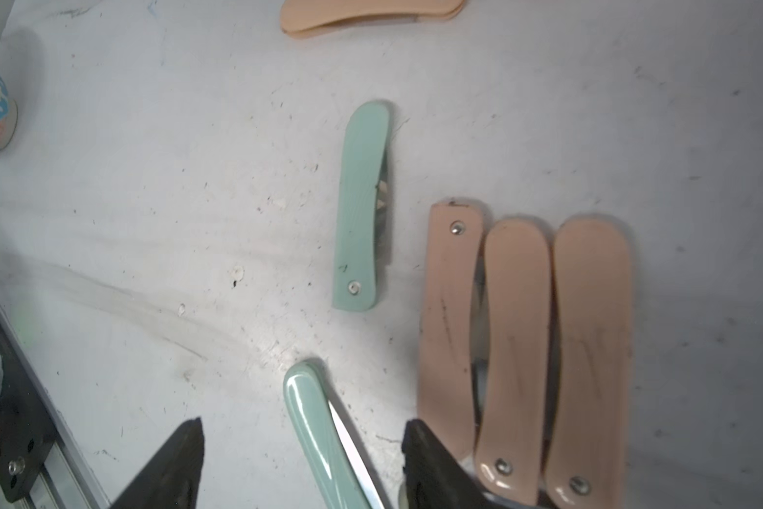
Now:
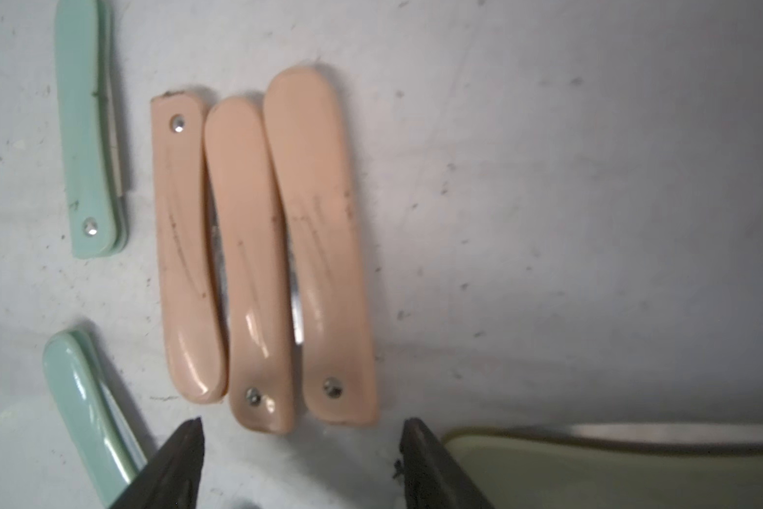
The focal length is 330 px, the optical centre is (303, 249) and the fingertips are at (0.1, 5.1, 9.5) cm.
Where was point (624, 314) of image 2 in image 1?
out of view
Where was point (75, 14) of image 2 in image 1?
[370, 123]
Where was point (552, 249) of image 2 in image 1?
out of view
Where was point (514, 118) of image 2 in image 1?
out of view
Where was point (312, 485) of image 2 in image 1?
out of view
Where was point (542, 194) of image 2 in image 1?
out of view
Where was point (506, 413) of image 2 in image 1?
out of view
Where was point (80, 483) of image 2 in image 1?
[290, 489]
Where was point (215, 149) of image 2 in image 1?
[498, 258]
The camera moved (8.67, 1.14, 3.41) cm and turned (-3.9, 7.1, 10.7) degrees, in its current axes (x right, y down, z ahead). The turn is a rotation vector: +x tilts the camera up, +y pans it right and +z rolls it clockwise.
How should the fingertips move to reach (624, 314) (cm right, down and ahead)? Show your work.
Same point in image 1: out of view, so can't triangulate
Depth ≈ 8.0 cm
Right of the camera = (x − centre x) × depth / focal length = (624 − 303) × 8.0 / 330 = 7.8 cm
Down from the camera = (y − centre y) × depth / focal length = (314 − 249) × 8.0 / 330 = 1.6 cm
From the fingertips = (right, down, depth) − fingertips = (7.8, 1.6, 8.0) − (0.1, 5.1, 9.5) = (7.7, -3.5, -1.5) cm
Between the fingers? no
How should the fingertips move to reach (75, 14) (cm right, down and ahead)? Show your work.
Same point in image 1: (370, 123)
Lens distortion: small
Corrected for the turn = (370, 123) rotated by (3.9, -7.1, -10.7) degrees = (303, 92)
Disparity in x = 303 − 75 = 228 px
Pixels from centre = 303 − 303 = 0 px
Depth = (focal length × move right − pixels from centre × move ahead) / disparity = (330 × 8.67 − 0 × 3.41) / 228 = (2861.1 − 0) / 228 = 2861.1 / 228 = 12.5 cm
Right of the camera ≈ -8.7 cm
Down from the camera ≈ -8.3 cm
From the fingertips = (right, down, depth) − fingertips = (-8.7, -8.3, 12.5) − (0.1, 5.1, 9.5) = (-8.8, -13.4, 3.0) cm
Between the fingers? no
